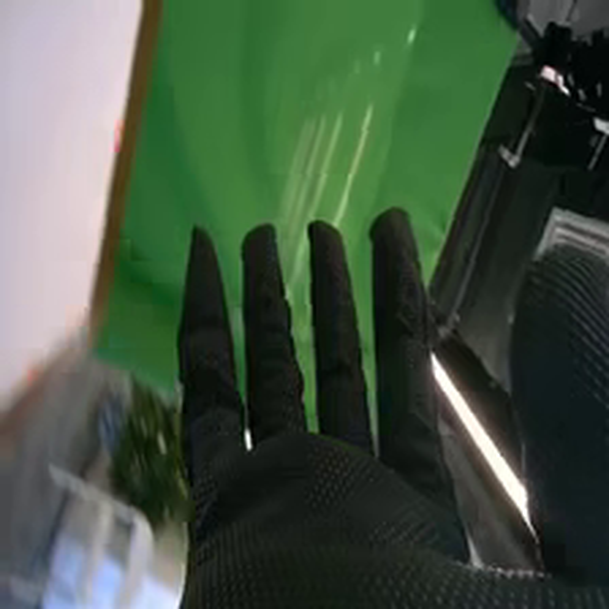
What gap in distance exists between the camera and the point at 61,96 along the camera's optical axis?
0.26 meters

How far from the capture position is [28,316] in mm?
297

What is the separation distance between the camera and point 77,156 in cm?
30.8

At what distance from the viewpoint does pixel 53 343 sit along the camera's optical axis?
0.35 m

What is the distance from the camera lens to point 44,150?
0.847 feet

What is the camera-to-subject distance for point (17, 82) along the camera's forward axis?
0.706 ft

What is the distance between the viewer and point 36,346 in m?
0.32

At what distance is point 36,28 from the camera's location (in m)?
0.22

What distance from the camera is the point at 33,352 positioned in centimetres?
32.1

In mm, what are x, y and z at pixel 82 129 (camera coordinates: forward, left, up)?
(307, 226, 98)
